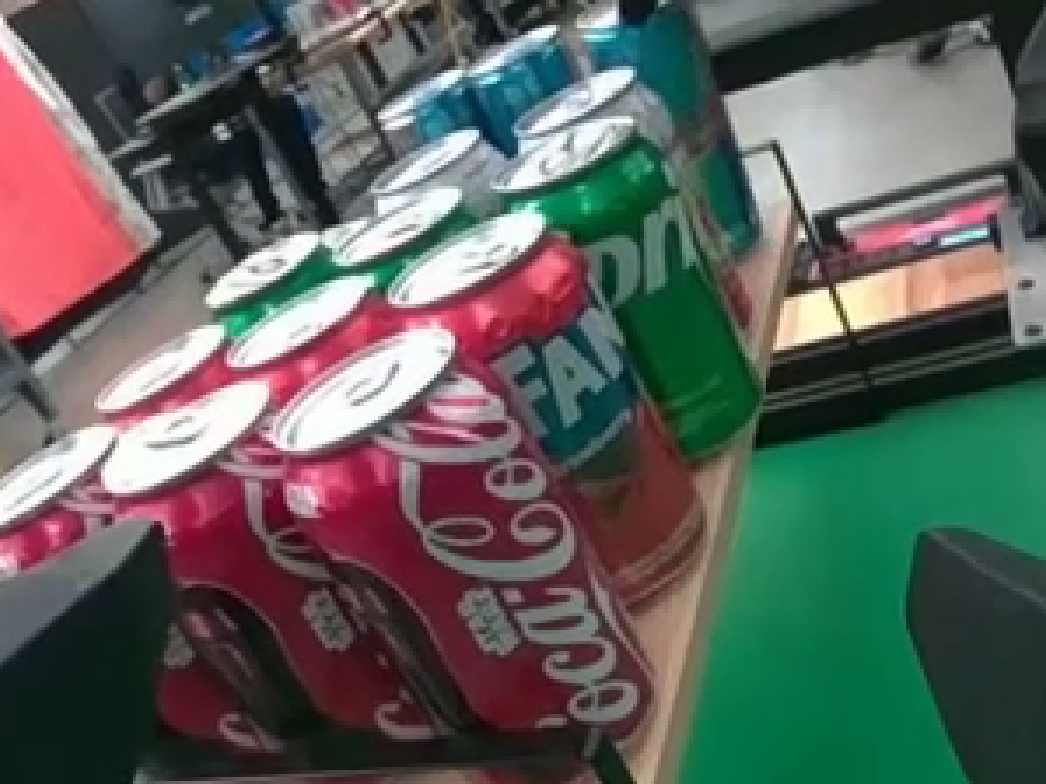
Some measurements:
- Left or right: which way does the red Coca-Cola can at pixel (435, 505) travel to reach the silver lid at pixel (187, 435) in this shot?
- left
- Is the green can at pixel (589, 176) on the right-hand or left-hand side of the silver lid in this picture?
- right
- Suppose the fingers open to 8 cm. Is the red Coca-Cola can at pixel (435, 505) narrow enough to slip between them? True or false?
- true
- Relative to the photo, should the red Coca-Cola can at pixel (435, 505) be pushed down or up so it arrives at the green can at pixel (589, 176)?
- up
- Considering only the image's vertical axis, to reach the green can at pixel (589, 176), which way does the silver lid need to move?
- up
